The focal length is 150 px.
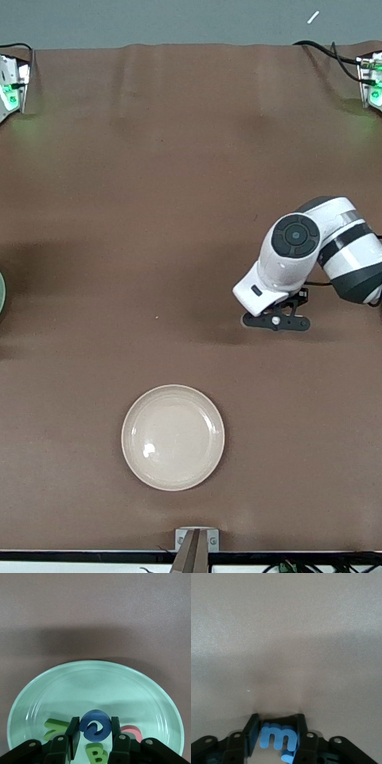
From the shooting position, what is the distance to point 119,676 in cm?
16.8

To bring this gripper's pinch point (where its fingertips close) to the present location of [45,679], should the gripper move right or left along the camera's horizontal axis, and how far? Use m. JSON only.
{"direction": "left", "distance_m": 0.052}

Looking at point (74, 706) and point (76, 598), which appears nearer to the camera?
point (76, 598)

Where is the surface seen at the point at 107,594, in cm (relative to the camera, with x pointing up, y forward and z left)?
(7.5, 15.4, -1.2)

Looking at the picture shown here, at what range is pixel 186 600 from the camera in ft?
0.482

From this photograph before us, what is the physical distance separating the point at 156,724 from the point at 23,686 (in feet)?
0.548

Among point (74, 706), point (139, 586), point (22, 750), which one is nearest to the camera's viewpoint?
point (22, 750)

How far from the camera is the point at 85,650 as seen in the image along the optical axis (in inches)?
6.77

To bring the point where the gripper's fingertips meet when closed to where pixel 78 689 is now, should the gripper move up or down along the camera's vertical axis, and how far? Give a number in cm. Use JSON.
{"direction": "up", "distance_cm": 3.6}

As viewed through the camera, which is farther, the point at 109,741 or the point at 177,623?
the point at 109,741

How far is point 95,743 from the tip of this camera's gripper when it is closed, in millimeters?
51

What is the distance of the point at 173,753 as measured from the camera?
9.2cm

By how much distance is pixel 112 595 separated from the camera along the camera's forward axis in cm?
15.4

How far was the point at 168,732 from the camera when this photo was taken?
6.83 inches

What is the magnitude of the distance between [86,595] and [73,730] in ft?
0.426

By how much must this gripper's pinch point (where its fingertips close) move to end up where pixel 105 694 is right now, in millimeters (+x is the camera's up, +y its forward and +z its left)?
(31, 15, -12)

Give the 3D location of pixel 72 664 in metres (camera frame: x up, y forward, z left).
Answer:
(0.004, 0.151, 0.022)

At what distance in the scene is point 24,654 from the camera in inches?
7.12

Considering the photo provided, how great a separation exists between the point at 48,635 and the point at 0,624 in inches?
2.13

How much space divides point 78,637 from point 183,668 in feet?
0.395

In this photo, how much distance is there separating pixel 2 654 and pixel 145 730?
19.2 centimetres

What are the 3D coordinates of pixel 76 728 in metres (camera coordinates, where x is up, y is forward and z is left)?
(-0.055, 0.143, 0.018)

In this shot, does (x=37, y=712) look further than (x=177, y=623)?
Yes

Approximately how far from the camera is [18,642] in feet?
0.584

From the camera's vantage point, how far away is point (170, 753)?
0.093 meters

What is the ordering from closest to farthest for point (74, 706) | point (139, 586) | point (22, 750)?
point (22, 750), point (139, 586), point (74, 706)

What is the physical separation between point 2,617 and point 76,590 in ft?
0.285
